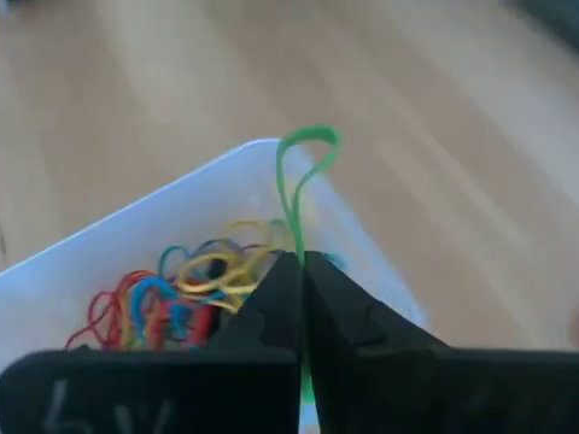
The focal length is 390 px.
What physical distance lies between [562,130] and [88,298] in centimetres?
37.6

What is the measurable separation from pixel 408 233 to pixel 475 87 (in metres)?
0.151

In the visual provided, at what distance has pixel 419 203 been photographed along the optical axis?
0.296 meters

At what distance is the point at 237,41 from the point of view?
36.6cm

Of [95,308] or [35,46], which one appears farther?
[35,46]

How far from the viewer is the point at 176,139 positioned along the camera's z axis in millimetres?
320

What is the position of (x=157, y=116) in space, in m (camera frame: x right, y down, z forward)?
(-0.115, -0.087, 0.331)

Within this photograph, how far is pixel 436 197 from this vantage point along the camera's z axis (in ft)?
0.980

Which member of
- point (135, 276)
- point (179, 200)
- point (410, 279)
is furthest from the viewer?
point (410, 279)

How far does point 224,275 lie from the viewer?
232 mm

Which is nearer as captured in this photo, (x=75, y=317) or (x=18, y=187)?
(x=75, y=317)

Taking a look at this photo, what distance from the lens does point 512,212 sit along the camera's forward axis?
0.293 metres

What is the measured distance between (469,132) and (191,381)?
0.336 metres

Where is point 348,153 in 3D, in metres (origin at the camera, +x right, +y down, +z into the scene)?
(0.045, -0.050, 0.314)

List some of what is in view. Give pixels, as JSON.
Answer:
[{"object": "thin green rubber band", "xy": [299, 181]}]

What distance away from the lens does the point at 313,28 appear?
0.373 metres

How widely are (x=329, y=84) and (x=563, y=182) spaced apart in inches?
7.59

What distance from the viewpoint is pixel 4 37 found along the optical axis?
1.221ft
